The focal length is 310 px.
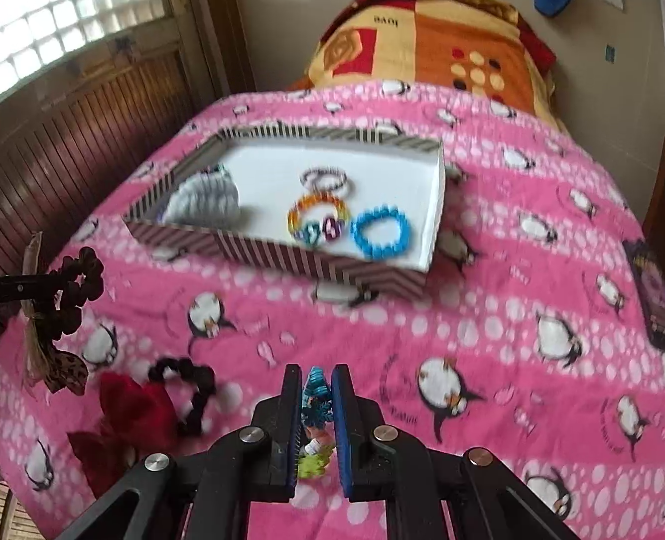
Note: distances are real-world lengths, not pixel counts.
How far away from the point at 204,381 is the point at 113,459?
0.10 m

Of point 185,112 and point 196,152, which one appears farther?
point 185,112

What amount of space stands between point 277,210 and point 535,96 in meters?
0.56

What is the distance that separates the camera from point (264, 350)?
21.4 cm

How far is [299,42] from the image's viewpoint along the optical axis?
0.69m

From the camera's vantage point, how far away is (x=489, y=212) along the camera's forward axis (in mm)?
306

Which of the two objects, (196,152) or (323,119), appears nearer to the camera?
(196,152)

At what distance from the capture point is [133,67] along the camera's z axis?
0.45 meters

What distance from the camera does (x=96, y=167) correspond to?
0.46 m

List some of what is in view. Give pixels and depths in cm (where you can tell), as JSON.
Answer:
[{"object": "orange patterned blanket", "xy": [436, 43]}, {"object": "striped box", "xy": [282, 253], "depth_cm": 24.2}, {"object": "flower-bead bracelet", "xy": [317, 393]}, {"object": "red bow", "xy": [127, 415], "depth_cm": 16.0}, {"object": "pale knit scrunchie", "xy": [206, 199], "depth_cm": 28.1}, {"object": "black scrunchie", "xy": [188, 391]}]

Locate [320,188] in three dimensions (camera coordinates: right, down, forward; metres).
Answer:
(-0.012, -0.087, 0.320)

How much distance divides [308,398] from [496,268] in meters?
0.22

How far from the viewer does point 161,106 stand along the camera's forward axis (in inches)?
22.86

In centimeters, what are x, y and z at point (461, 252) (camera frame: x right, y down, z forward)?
(12.0, -1.8, 26.9)

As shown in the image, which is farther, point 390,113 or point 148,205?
point 390,113

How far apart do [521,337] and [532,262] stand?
9.2cm

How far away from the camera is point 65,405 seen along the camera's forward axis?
17.6 centimetres

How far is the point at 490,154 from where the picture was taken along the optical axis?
0.38m
